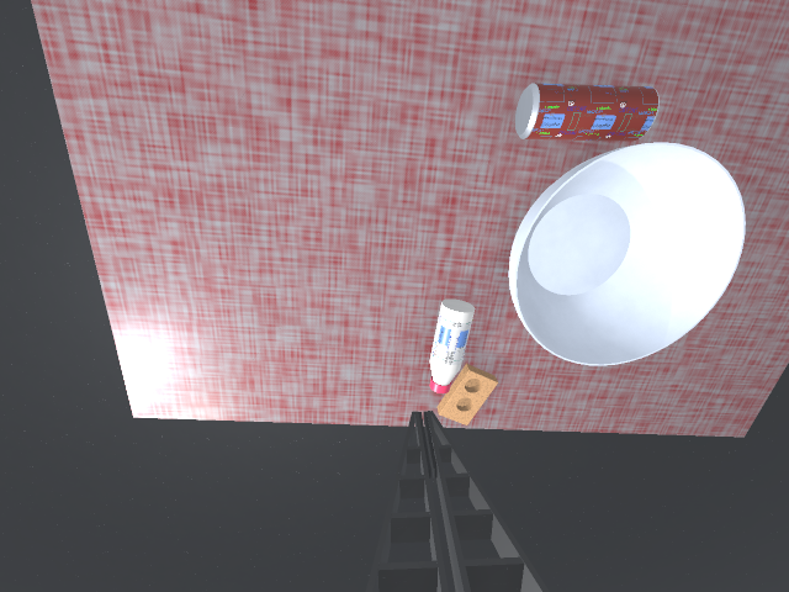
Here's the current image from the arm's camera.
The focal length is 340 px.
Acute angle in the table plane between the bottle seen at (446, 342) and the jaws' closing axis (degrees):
81
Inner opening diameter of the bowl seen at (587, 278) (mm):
241
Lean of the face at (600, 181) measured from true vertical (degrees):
44
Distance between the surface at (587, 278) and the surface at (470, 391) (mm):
232
